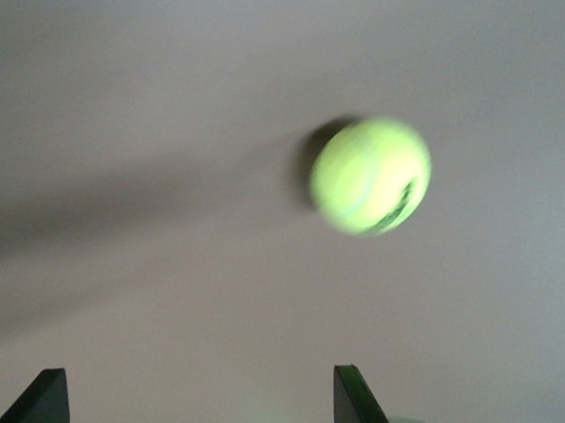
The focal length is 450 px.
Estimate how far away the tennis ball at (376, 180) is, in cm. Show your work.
Physical size ≈ 6.6 cm
Edges: (332, 136), (410, 214)
Size in the image = √((410 − 332)² + (214 − 136)²) = 110 px
Distance = focal length × physical size ÷ size in the image = 450 × 6.6 ÷ 110 = 27.0 cm
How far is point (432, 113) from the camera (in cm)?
31.8
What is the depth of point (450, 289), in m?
0.427
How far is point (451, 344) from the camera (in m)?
0.477
